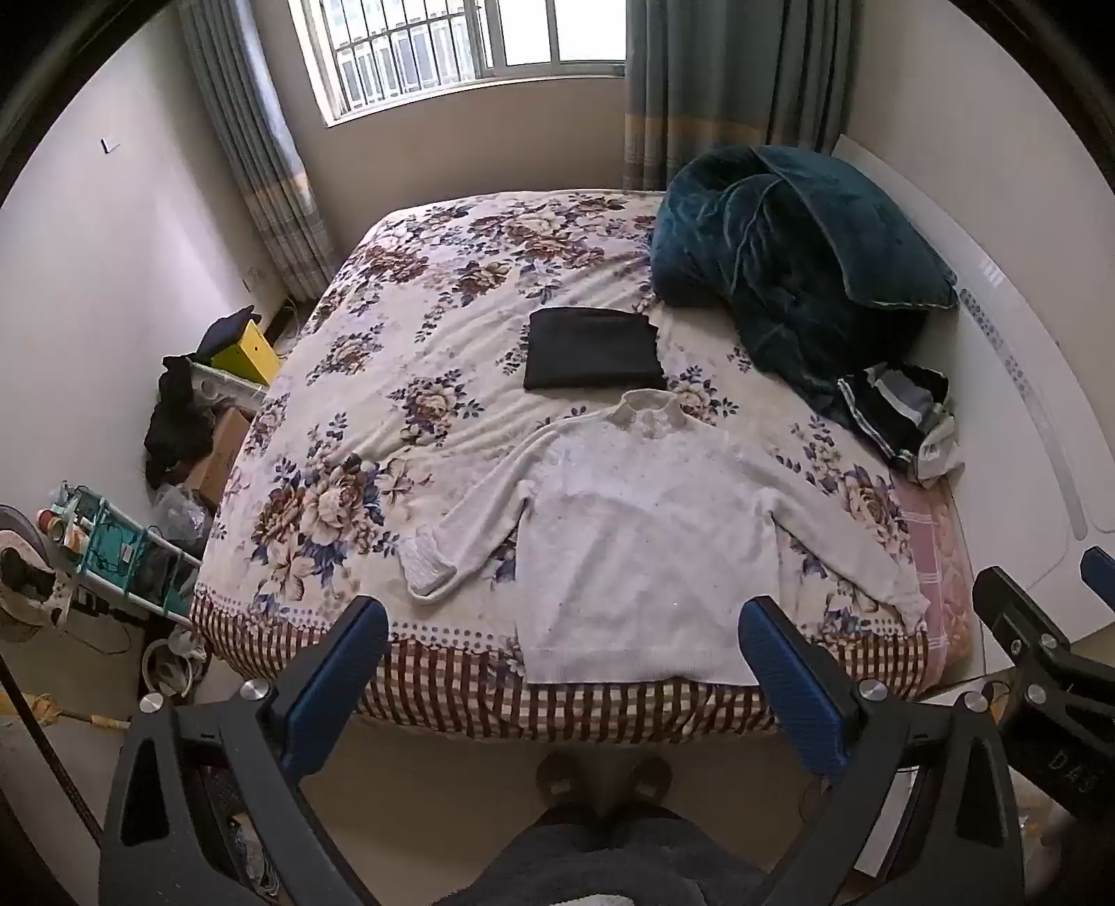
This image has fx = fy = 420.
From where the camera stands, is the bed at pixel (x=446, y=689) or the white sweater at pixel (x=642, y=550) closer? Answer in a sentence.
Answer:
The bed is closest.
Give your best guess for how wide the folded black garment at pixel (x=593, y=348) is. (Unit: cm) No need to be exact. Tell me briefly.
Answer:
28cm, roughly.
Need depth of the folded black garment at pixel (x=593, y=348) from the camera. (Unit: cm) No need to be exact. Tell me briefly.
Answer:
About 88cm from the camera.
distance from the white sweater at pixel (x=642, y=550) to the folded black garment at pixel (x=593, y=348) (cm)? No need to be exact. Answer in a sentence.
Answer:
My estimate is 45cm.
